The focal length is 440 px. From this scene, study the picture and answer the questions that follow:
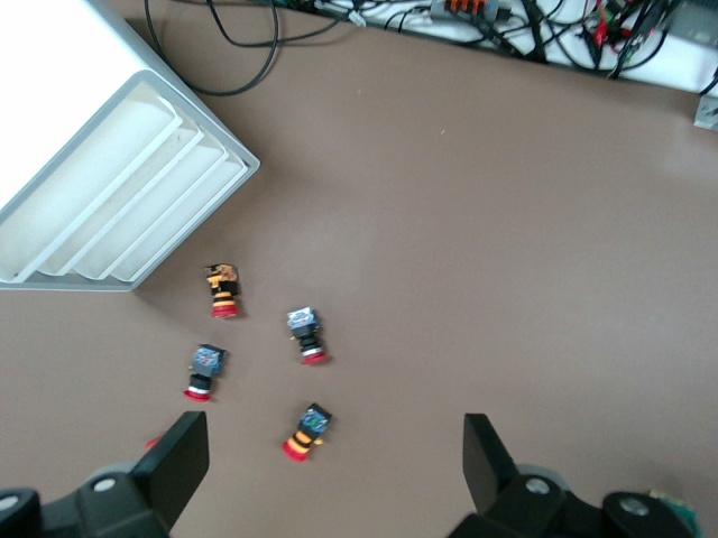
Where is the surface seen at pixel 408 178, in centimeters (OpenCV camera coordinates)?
(6.7, -13.7, 62.8)

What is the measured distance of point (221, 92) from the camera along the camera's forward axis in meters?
0.667

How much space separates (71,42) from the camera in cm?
38.6

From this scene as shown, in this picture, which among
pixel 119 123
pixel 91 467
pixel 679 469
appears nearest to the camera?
pixel 119 123

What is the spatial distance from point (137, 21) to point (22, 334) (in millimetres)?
532

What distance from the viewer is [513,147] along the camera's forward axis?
61.3 centimetres

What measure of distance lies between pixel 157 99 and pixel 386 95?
33.5 centimetres

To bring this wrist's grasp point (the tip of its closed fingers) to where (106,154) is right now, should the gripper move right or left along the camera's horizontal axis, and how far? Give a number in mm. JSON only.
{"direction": "left", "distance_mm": 239}

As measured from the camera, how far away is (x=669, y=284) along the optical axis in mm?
580

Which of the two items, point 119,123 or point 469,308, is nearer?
point 119,123

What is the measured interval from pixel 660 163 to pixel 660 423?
35.1 cm

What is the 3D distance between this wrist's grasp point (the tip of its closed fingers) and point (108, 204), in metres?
0.440

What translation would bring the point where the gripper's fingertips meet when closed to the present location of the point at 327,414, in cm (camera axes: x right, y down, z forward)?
(-4.0, 13.6, 45.0)

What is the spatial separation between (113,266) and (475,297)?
19.72 inches

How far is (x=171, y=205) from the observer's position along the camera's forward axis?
584 millimetres

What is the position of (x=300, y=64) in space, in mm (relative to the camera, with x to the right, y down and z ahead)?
(-95, -318, 656)

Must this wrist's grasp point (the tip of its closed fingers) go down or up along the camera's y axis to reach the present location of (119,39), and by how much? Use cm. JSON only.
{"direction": "up", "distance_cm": 27.6}

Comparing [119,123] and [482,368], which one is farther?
[482,368]

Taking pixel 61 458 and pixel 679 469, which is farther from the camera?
pixel 61 458

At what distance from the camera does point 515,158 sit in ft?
2.007

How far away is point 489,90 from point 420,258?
10.31 inches

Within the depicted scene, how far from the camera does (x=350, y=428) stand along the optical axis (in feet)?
2.027

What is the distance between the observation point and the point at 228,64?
2.194 feet

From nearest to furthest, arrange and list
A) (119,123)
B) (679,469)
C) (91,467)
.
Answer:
1. (119,123)
2. (679,469)
3. (91,467)

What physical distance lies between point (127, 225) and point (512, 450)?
0.589m

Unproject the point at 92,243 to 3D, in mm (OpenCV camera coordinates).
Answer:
(-324, -36, 518)

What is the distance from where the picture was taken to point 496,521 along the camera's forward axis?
0.087m
